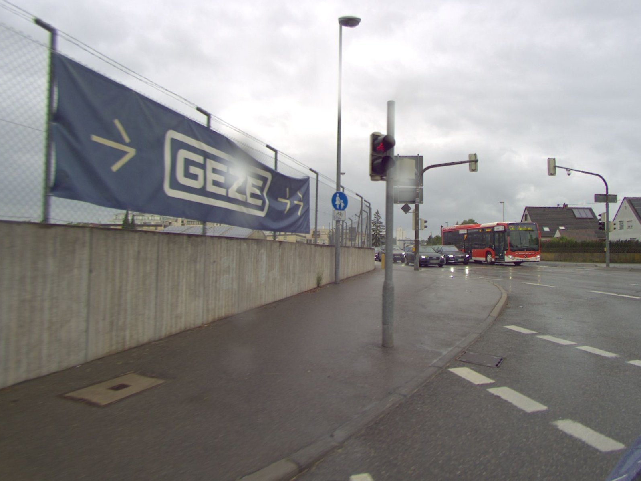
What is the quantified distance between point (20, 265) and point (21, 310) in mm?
405

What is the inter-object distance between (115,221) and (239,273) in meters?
2.67

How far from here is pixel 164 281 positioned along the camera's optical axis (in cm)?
552

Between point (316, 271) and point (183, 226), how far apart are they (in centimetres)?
517

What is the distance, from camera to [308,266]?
10.3 m

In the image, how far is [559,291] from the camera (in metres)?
11.2

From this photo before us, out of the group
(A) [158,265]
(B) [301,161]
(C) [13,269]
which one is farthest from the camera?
(B) [301,161]

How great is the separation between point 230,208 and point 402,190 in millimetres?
16286

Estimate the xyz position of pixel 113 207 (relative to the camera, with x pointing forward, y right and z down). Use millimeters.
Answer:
(4885, -2495, -381)

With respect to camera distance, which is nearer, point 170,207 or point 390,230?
point 390,230

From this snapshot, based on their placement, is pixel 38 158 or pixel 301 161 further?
pixel 301 161

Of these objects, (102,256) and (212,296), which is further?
(212,296)

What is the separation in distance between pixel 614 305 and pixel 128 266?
976cm

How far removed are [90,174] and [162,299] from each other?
1795 mm

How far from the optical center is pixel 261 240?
7.95 m

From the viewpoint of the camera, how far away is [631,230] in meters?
56.5

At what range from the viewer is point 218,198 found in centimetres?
681

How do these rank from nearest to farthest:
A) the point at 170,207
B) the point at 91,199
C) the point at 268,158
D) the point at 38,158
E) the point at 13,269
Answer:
the point at 13,269 < the point at 38,158 < the point at 91,199 < the point at 170,207 < the point at 268,158

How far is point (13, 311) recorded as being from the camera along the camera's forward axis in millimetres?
3734

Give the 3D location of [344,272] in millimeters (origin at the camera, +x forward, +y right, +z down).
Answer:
(13143, 802, 1009)

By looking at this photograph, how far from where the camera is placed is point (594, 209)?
7662 cm

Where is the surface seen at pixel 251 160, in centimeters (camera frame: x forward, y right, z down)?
(770, -132, -149)

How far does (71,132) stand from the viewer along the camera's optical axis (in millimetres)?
4348
